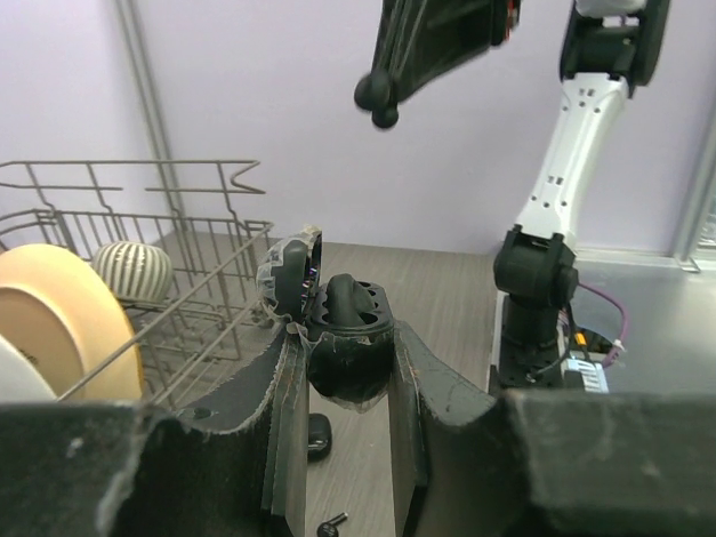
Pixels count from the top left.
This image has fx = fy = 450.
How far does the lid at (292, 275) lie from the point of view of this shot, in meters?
0.114
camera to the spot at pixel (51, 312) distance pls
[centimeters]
34.9
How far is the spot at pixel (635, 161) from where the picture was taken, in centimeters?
71.3
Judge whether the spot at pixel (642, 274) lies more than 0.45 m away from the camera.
yes
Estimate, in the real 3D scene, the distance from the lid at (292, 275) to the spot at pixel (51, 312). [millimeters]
326
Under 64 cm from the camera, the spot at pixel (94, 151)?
no
